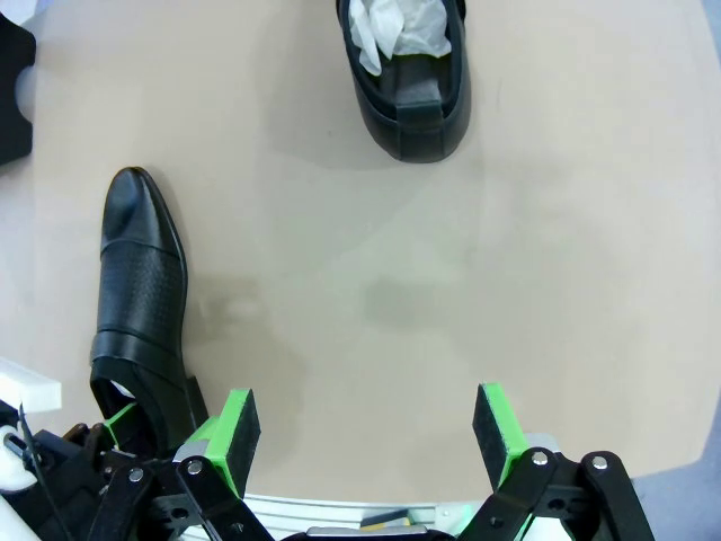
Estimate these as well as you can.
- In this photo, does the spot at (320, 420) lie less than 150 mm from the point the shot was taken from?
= no
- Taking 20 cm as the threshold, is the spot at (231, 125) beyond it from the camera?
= yes
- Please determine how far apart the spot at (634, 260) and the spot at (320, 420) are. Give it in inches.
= 12.0
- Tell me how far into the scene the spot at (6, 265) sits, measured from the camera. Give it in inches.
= 15.1
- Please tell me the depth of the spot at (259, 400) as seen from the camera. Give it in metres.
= 0.355
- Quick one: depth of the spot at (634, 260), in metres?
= 0.287
